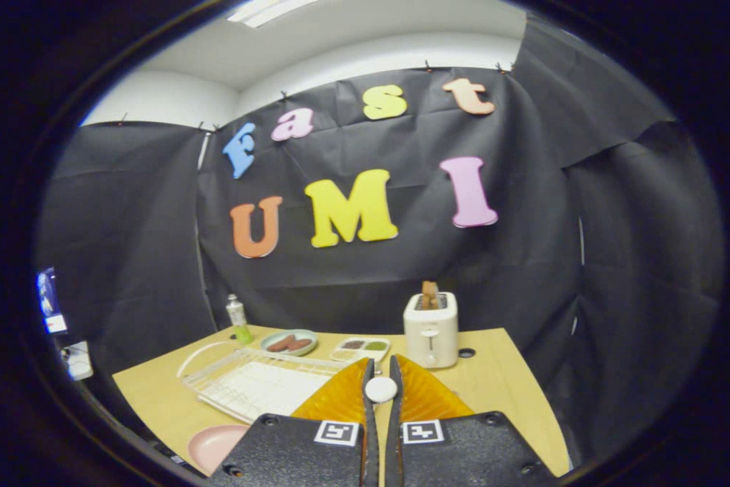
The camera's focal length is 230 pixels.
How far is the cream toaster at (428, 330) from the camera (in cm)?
52.9
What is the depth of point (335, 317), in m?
0.906
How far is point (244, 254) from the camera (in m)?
0.959
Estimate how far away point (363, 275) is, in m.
0.866
